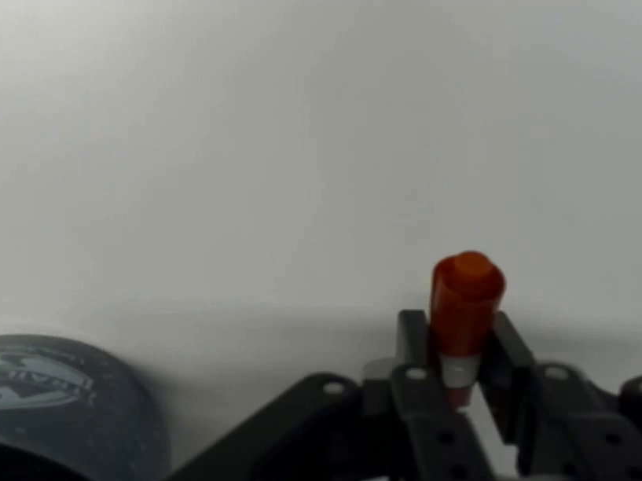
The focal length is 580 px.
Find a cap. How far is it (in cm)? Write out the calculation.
Location: (466, 311)
Opposite edges: (461, 355), (471, 251)
Size in the image = √((471 - 461)² + (355 - 251)²) = 104 px
Real size ≈ 2.8 cm
Depth = focal length × real size / size in the image = 580 × 2.8 / 104 = 15.6 cm
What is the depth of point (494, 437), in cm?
24.6
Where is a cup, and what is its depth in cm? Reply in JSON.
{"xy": [8, 389], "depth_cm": 14.1}
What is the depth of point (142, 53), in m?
0.186
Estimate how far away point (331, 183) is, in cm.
21.1
